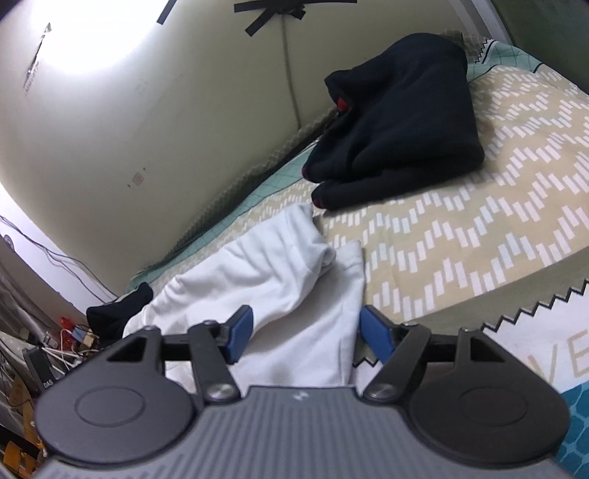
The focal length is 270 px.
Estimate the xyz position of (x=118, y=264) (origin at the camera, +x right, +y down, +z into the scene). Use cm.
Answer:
(-62.1, 5.2, 77.8)

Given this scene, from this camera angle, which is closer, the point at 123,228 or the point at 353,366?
the point at 353,366

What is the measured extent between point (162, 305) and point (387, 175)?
1.065ft

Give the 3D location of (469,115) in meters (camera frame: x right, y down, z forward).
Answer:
(0.138, -0.109, 0.177)

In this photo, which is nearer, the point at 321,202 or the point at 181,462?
the point at 181,462

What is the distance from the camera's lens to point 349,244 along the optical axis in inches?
8.69

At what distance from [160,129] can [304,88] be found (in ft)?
1.04

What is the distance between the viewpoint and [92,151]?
1.703 feet

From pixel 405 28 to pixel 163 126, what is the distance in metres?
0.52

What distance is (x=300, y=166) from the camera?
0.44 metres

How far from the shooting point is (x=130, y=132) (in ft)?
1.63

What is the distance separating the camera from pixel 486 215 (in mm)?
147

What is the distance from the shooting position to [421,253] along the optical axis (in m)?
0.17

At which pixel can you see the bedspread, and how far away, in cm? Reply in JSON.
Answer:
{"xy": [478, 235], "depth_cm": 14.3}

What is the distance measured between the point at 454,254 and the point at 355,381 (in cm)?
9.5

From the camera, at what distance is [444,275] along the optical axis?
14.6 centimetres

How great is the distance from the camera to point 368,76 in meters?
0.28

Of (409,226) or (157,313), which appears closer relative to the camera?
(409,226)
